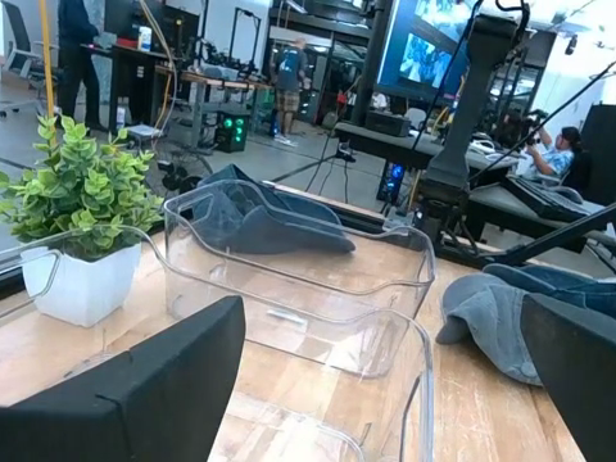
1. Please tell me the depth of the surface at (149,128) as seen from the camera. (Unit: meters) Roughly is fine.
The surface at (149,128) sits about 5.06 meters away.
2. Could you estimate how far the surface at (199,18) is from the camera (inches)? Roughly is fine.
The camera is 191 inches from the surface at (199,18).
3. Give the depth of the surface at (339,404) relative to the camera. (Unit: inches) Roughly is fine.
It's about 13 inches away.
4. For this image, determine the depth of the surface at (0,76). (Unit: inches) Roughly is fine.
It's roughly 203 inches from the lens.
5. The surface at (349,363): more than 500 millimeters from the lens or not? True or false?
false
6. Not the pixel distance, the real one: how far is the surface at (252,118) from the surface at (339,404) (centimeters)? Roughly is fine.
About 600 centimeters apart.
